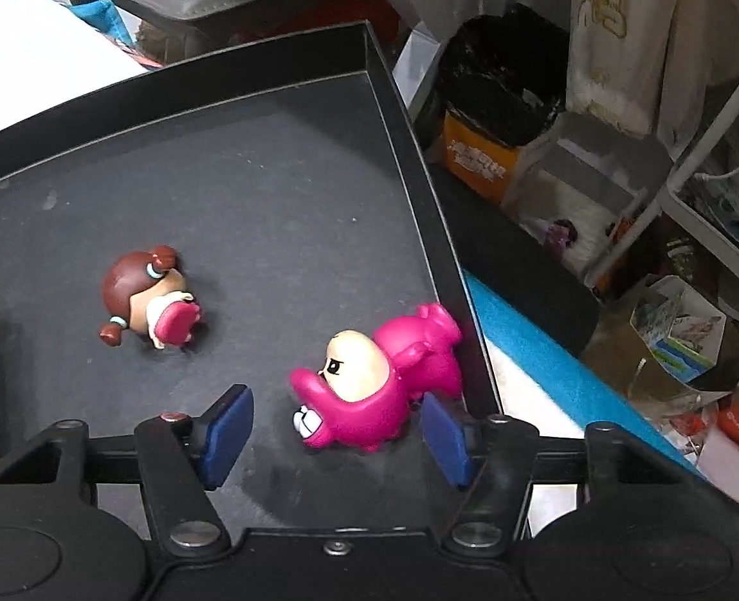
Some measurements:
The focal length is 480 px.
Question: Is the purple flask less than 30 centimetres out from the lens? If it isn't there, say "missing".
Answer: missing

Question: Where in the image can you see the brown-haired doll figurine? If it isn't there, say "missing".
Answer: [150, 300]

